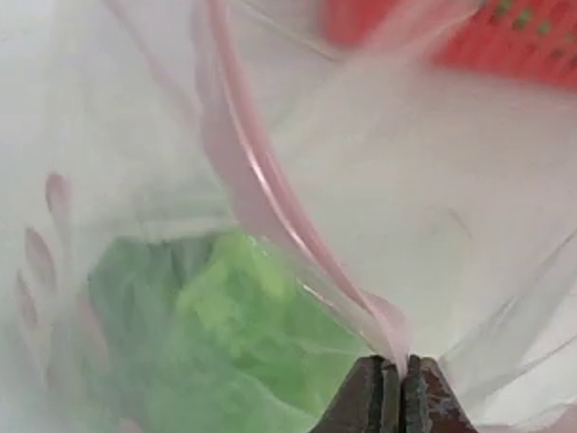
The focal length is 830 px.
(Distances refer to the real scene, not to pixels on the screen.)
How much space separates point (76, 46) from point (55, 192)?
0.09m

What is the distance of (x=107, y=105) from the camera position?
0.50 metres

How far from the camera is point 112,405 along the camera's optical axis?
436 mm

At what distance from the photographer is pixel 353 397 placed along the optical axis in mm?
116

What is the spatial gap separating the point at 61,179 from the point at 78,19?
102mm

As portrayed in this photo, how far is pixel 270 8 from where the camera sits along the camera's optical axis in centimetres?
51.6

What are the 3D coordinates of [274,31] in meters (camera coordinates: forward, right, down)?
(0.521, -0.007, -0.112)

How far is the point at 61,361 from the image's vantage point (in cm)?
44.8

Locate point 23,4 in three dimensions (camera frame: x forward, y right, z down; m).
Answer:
(0.519, -0.153, -0.122)

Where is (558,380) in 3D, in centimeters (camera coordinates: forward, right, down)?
(47.0, 16.1, 9.9)

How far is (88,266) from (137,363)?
0.06 meters

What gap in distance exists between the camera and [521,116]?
52.9cm

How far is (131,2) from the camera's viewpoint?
1.680 ft

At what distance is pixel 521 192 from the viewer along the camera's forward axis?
1.683 ft

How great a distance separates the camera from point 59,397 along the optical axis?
44.3 centimetres

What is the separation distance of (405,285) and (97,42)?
0.23 meters
